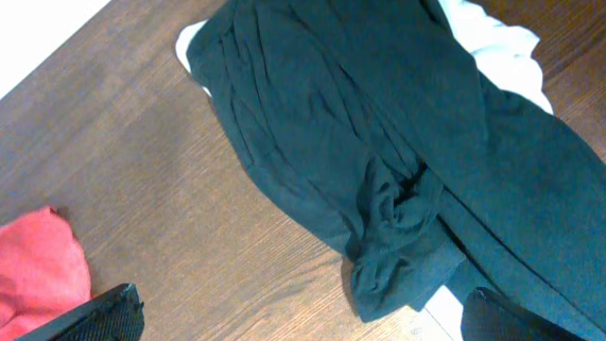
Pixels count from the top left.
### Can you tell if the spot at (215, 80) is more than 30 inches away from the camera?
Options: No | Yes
No

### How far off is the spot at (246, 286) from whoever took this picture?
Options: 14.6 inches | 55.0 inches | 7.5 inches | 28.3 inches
14.6 inches

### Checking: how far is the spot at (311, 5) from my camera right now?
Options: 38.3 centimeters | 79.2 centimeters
38.3 centimeters

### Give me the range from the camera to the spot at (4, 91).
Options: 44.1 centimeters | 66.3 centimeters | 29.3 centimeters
44.1 centimeters

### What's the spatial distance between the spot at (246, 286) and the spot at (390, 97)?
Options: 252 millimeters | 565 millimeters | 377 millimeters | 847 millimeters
252 millimeters

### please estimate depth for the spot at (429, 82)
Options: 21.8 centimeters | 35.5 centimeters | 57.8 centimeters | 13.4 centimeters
35.5 centimeters

